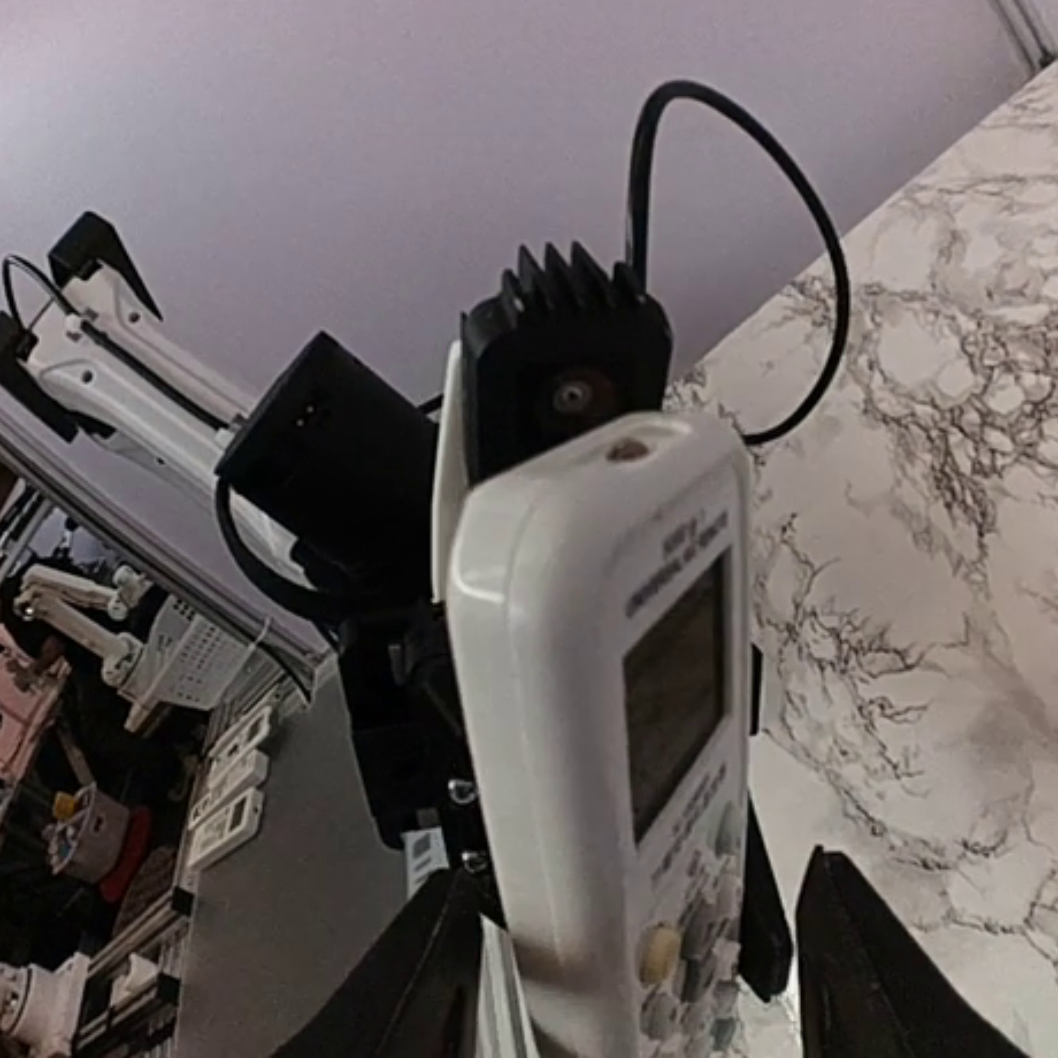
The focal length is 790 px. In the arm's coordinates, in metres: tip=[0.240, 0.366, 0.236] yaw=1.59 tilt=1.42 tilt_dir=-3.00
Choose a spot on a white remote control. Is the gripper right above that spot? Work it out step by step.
White remote control: at (596, 596)
Where the gripper would land: (1036, 1052)
Gap right in the picture ≈ 0.027 m (measured in the arm's xy plane; from this camera angle, the point appears left of the landing spot)
Gap up in the picture ≈ 0.006 m
Picture right, in the arm's axes = (cos(yaw), sin(yaw)) = (cos(1.59), sin(1.59)) = (-0.019, 1.000)
Picture up, in the arm's axes = (-sin(yaw), cos(yaw)) = (-1.000, -0.019)
Move = gap right × picture right + gap up × picture up = 0.027 × (-0.019, 1.000) + 0.006 × (-1.000, -0.019) = (-0.007, 0.027) m
Target = tip + move = (0.240, 0.366) + (-0.007, 0.027) = (0.233, 0.393) m
Length of the move = √((-0.007)² + 0.027²) = 0.028 m
Lined up (within 0.02 m)? 0.028 ≥ 0.02, so no
